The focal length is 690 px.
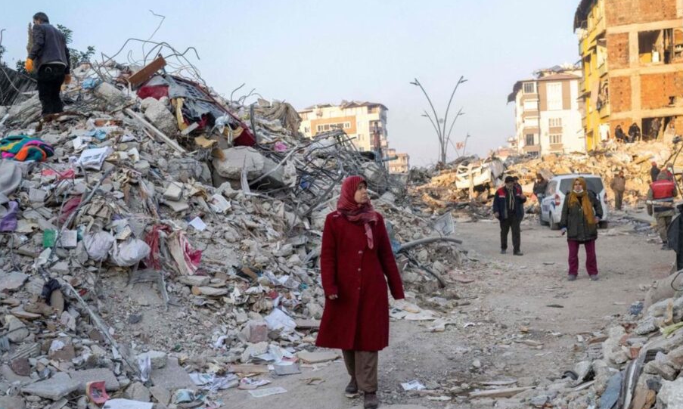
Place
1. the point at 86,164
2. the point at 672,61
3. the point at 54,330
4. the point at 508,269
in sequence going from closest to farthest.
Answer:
the point at 54,330
the point at 86,164
the point at 508,269
the point at 672,61

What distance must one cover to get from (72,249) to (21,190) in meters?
1.36

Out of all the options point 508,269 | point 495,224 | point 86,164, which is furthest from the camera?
point 495,224

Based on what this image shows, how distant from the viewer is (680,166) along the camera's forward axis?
29.7 meters

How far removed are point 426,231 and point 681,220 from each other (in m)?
6.03

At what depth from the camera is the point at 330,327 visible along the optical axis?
212 inches

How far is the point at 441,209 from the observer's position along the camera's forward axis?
85.1 feet

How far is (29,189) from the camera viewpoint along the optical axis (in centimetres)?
824

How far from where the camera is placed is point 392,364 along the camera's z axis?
255 inches

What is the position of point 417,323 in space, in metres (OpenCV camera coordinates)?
(0.91, 1.43, 8.24)

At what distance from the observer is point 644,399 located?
4150mm

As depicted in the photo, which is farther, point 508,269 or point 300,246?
point 508,269

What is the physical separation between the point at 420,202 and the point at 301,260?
15.0m

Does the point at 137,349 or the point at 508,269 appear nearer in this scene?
the point at 137,349

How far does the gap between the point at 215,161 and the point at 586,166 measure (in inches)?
975

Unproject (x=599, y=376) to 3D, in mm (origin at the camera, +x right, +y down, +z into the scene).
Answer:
(1816, 1209, 4826)

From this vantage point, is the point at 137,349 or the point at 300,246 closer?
the point at 137,349

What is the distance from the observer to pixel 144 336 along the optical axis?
6.81 m

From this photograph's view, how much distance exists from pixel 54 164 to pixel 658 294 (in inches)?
291

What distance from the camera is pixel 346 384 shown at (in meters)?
5.90

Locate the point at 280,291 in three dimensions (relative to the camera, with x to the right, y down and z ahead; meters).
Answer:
(-0.75, 1.07, 8.43)

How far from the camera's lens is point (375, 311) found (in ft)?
17.4

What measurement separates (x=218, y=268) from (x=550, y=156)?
97.0 feet
